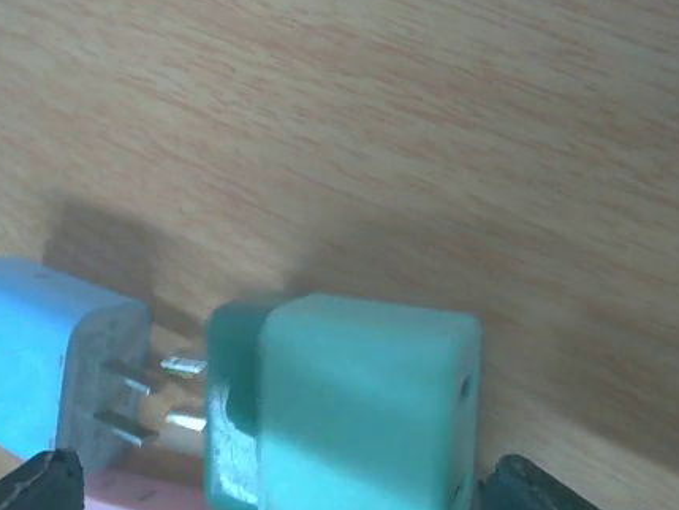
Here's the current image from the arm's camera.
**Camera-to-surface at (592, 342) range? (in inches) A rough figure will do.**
approx. 4 in

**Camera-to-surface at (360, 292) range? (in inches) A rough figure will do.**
approx. 5 in

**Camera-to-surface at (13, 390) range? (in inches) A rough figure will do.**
approx. 5 in

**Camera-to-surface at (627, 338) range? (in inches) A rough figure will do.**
approx. 4 in

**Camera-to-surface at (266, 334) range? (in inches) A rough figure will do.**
approx. 4 in

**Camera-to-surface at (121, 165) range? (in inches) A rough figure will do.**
approx. 6 in

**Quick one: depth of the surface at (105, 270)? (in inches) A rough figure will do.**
approx. 6 in

